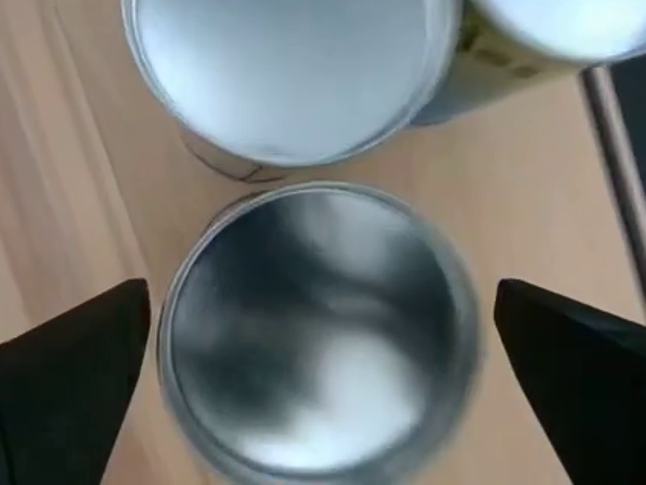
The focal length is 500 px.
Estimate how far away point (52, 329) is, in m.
0.08
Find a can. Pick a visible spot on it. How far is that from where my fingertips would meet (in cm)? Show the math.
Where the fingertips would meet: at (335, 295), depth ≈ 10.9 cm
Can: at (292, 26), depth ≈ 9.7 cm
Forward = object depth - fingertip depth = 9.7 - 10.9 = -1.2 cm
Right of the fingertips ≈ -0.9 cm
Down from the fingertips ≈ -5.5 cm
Distance = √(forward² + right² + down²) = √((-1.2)² + (-0.9)² + (-5.5)²) = 5.7 cm
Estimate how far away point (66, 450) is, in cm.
7.3
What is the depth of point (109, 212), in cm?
23.3
